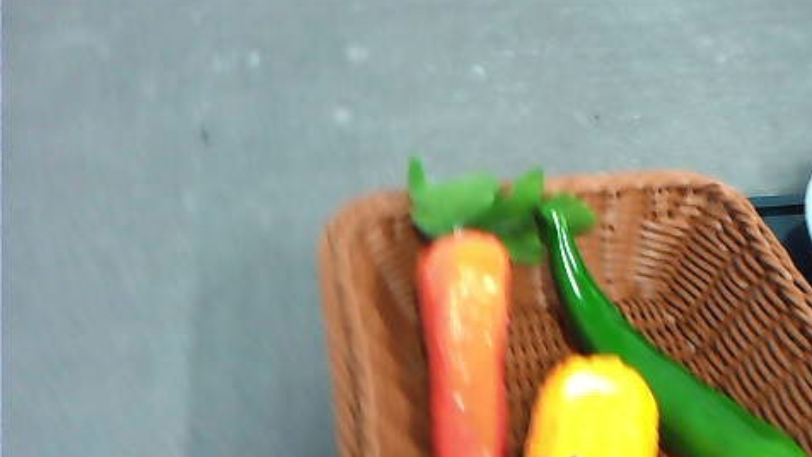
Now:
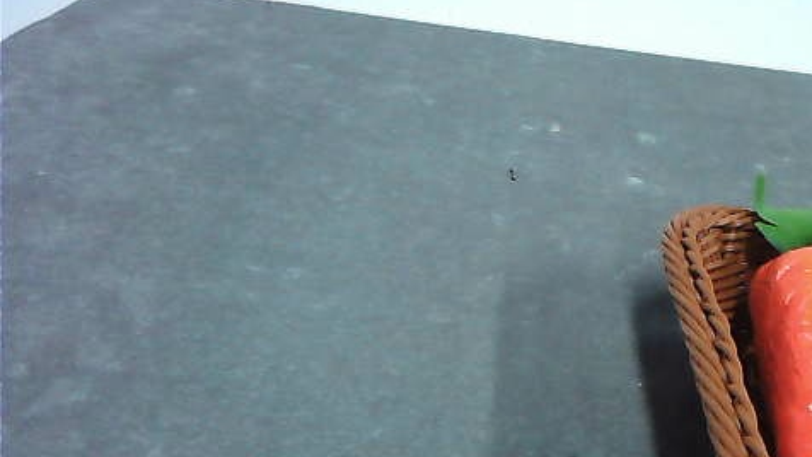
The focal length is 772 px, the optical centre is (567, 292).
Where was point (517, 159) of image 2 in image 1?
[210, 113]
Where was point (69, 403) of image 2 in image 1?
out of view
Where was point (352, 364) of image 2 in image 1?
[35, 424]
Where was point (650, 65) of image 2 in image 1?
out of view
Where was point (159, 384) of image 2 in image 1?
out of view
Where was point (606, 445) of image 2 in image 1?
[303, 450]
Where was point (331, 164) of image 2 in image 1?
out of view
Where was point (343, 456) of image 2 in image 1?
out of view
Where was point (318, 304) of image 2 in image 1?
out of view
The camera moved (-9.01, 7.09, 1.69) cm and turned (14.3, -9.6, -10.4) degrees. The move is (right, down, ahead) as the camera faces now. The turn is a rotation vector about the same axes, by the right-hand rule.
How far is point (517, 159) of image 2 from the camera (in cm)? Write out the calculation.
Match in image 1: (210, 113)
Lens distortion: small
Without the rotation = (210, 113) rotated by (-14.3, 9.6, 10.4) degrees = (383, 268)
Parallax in x = 383 - 517 = -134 px
Pixels from centre = 383 - 567 = -184 px
Depth = (focal length * move right - pixels from centre * move ahead) / parallax = (772 * (-9.01) - (-184) * 1.69) / (-134) = (-6955.72 - (-310.96)) / (-134) = -6644.76 / (-134) = 49.6 cm
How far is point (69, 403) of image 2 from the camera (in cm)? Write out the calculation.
Match in image 1: out of view, so can't triangulate
Depth by eye ~ 27.8 cm
